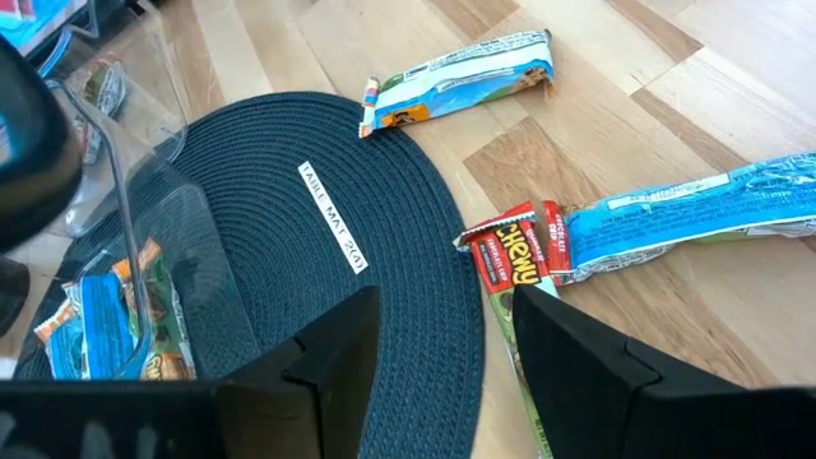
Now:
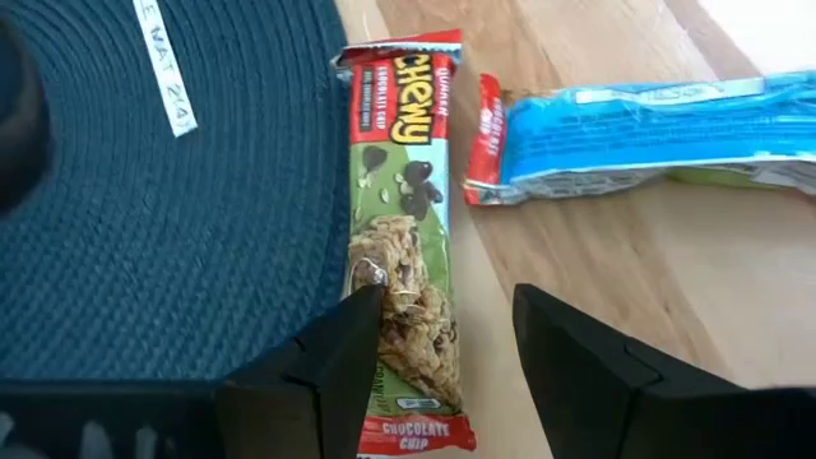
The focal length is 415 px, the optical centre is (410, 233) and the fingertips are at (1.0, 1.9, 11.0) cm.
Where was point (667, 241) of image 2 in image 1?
[700, 286]
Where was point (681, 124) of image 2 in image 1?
[679, 213]
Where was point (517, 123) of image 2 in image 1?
[573, 227]
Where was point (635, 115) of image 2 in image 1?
[648, 211]
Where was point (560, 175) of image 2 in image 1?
[608, 258]
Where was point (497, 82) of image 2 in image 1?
[555, 202]
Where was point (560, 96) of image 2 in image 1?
[597, 205]
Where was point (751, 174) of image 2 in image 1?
[742, 231]
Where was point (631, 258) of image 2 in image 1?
[677, 302]
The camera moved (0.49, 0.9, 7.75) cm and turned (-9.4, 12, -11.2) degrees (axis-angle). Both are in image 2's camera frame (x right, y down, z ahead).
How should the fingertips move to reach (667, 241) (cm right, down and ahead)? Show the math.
In image 1: (700, 286)
Lens distortion: small
With the camera's turn undone = (700, 286) rotated by (9.4, -12, 11.2) degrees = (576, 257)
Shift in x = 576 - 667 = -91 px
Pixels from centre = 576 - 410 = 166 px
Depth = (focal length * move right - pixels from centre * move ahead) / shift = (415 * 0.49 - 166 * 7.75) / (-91) = (203.35 - 1286.5) / (-91) = -1083.15 / (-91) = 11.9 cm
Right of the camera = (x - centre x) * depth / focal length = (667 - 410) * 11.9 / 415 = 7.4 cm
Down from the camera = (y - centre y) * depth / focal length = (241 - 233) * 11.9 / 415 = 0.2 cm
From the fingertips = (right, down, depth) - fingertips = (7.4, 0.2, 11.9) - (1.0, 1.9, 11.0) = (6.4, -1.7, 0.9) cm
Between the fingers? no
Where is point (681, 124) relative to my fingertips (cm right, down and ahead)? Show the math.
In image 1: (679, 213)
Lens distortion: small
With the camera's turn undone = (679, 213) rotated by (9.4, -12, 11.2) degrees = (577, 190)
Shift in x = 577 - 681 = -104 px
Pixels from centre = 577 - 410 = 167 px
Depth = (focal length * move right - pixels from centre * move ahead) / shift = (415 * 0.49 - 167 * 7.75) / (-104) = (203.35 - 1294.25) / (-104) = -1090.9 / (-104) = 10.5 cm
Right of the camera = (x - centre x) * depth / focal length = (681 - 410) * 10.5 / 415 = 6.9 cm
Down from the camera = (y - centre y) * depth / focal length = (124 - 233) * 10.5 / 415 = -2.8 cm
From the fingertips = (right, down, depth) - fingertips = (6.9, -2.8, 10.5) - (1.0, 1.9, 11.0) = (5.9, -4.7, -0.5) cm
Between the fingers? no
